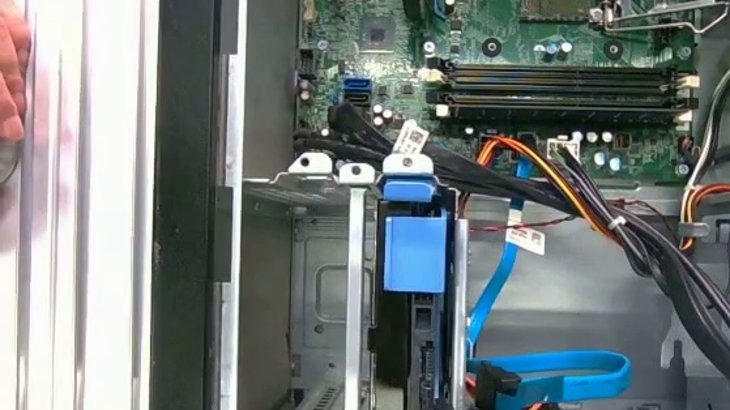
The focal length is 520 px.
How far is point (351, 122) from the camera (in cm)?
27.0
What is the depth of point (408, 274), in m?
0.181
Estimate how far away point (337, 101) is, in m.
0.319
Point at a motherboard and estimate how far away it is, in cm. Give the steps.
Position in the image: (462, 28)
Edges: (299, 50), (694, 50)
Span in the image = 694 - 299 = 395 px
Real span ~ 24.2 cm
Distance from the camera = focal length * real span / span in the image = 520 * 24.2 / 395 = 31.9 cm
